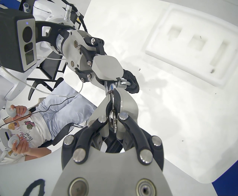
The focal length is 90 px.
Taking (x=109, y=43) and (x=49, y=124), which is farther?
(x=49, y=124)

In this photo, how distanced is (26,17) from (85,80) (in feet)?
0.395

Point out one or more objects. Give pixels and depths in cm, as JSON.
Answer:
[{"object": "lock", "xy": [109, 87], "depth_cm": 13.9}, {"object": "key", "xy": [112, 104], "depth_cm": 11.5}]

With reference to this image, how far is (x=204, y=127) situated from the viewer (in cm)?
32.7

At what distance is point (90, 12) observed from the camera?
500 millimetres

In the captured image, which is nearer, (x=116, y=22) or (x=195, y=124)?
(x=195, y=124)

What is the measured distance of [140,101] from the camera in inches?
16.84

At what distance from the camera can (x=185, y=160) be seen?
35.7cm

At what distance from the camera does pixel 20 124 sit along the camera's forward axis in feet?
2.025

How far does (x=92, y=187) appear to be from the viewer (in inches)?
1.75

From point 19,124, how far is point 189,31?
114.2 cm

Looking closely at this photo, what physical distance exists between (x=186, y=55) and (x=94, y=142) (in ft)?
1.364

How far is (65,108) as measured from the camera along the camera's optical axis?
2.387 feet

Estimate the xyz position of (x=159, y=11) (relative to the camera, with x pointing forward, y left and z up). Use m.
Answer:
(0.361, -0.197, 0.372)

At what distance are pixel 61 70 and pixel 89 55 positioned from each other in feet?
5.251

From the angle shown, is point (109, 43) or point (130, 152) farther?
point (109, 43)

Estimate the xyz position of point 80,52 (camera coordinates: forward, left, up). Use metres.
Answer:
(0.154, 0.063, 0.074)

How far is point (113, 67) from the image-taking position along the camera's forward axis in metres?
0.144
